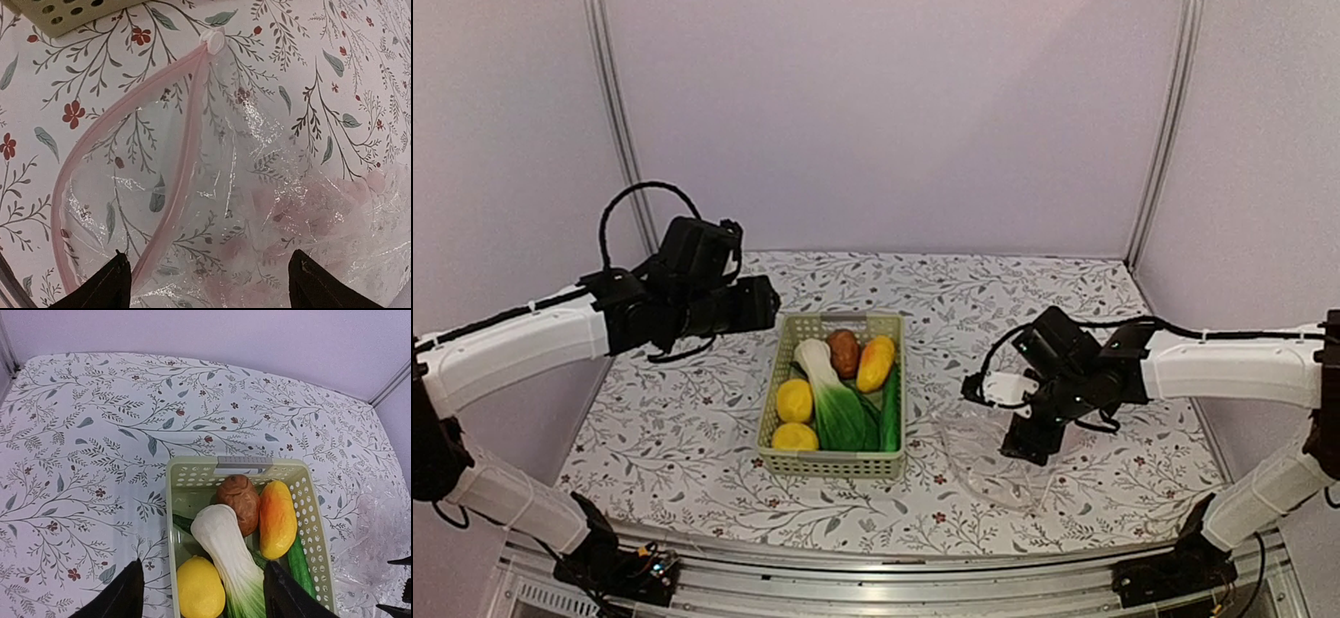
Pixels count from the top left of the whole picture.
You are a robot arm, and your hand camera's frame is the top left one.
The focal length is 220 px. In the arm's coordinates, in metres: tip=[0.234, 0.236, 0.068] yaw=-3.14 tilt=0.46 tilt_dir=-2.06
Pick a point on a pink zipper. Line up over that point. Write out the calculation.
Pink zipper: pixel (186, 160)
Going straight down, the gripper lands at: (189, 223)
Error right in the picture ≈ -0.001 m
Error up in the picture ≈ 0.046 m
Picture right, in the arm's axes = (cos(yaw), sin(yaw)) = (cos(-3.14), sin(-3.14)) = (-1.000, -0.002)
Picture up, in the arm's axes = (-sin(yaw), cos(yaw)) = (0.002, -1.000)
Move = error right × picture right + error up × picture up = -0.001 × (-1.000, -0.002) + 0.046 × (0.002, -1.000) = (0.001, -0.046) m
Target = tip + move = (0.234, 0.236) + (0.001, -0.046) = (0.235, 0.190) m
Length of the move = √(0.001² + (-0.046)²) = 0.046 m
Lined up before moving (within 0.02 m)? 0.046 ≥ 0.02, so no
